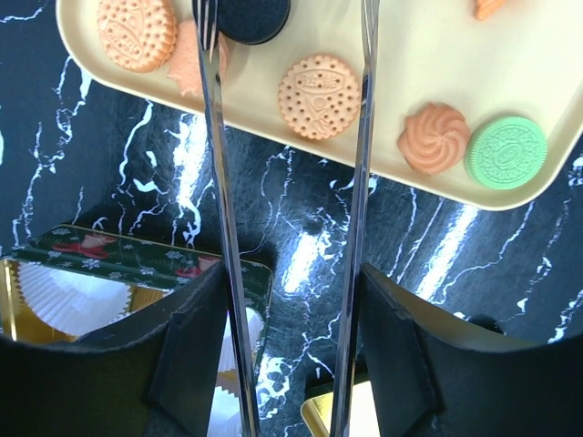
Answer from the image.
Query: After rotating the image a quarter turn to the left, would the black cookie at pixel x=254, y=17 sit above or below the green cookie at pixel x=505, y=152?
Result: Below.
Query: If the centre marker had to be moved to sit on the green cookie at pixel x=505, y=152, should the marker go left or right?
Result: Right.
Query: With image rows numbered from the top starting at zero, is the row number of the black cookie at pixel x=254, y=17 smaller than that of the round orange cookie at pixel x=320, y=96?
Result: Yes.
